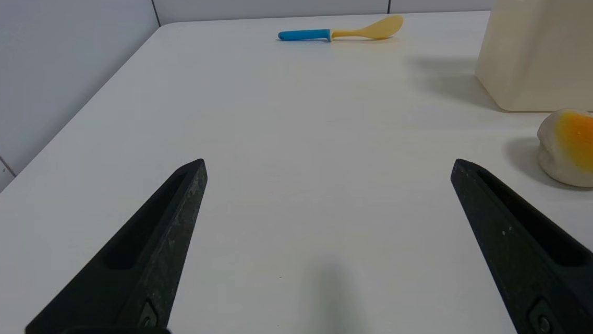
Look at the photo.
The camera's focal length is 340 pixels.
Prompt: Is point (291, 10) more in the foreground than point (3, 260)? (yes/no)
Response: No

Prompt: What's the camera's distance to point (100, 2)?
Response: Approximately 17.0 inches

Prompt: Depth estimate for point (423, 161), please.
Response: Approximately 10.7 inches

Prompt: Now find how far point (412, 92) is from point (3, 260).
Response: Approximately 14.7 inches

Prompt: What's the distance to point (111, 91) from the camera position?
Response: Approximately 15.6 inches

